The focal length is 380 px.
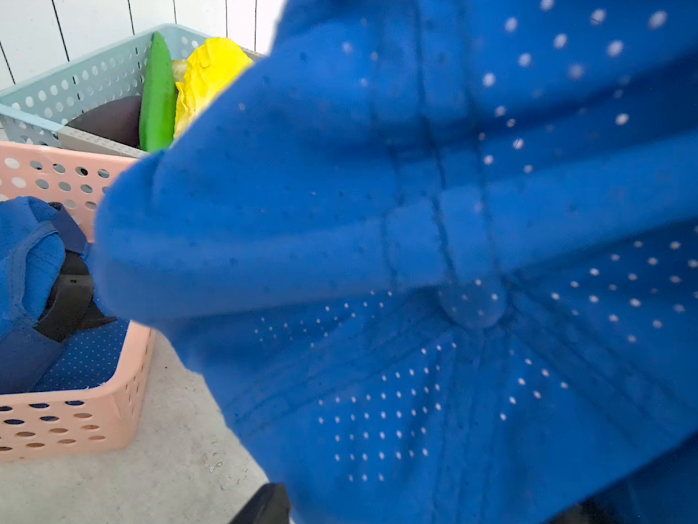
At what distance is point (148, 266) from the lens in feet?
0.292

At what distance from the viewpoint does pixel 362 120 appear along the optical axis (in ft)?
0.205

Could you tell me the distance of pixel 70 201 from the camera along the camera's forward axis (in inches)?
14.33

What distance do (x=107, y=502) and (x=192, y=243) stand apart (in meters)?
0.252

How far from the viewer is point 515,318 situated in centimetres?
7.3

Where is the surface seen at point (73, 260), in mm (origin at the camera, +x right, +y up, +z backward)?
(-196, 0, -310)

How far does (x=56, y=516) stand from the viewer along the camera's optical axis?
0.816ft

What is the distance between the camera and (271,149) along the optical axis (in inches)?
2.90

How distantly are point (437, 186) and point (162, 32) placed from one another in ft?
1.987

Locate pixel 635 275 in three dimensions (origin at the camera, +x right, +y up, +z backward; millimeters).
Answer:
(46, -2, -56)

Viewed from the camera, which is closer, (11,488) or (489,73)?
(489,73)

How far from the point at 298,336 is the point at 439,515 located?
0.165ft

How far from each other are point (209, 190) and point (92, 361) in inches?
10.02

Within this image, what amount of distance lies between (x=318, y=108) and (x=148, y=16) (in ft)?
2.013

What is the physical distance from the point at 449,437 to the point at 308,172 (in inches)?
2.44

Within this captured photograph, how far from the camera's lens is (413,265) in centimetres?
6.4

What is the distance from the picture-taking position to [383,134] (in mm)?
63

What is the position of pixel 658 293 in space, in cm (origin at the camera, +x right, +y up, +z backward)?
(5.0, -0.5, -5.6)

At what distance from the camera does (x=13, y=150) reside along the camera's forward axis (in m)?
0.332

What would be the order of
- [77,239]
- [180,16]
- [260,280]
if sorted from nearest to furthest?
[260,280], [77,239], [180,16]

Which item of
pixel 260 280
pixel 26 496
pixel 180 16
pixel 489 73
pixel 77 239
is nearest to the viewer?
pixel 489 73

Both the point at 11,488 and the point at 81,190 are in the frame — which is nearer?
the point at 11,488

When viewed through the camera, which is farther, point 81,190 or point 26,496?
point 81,190
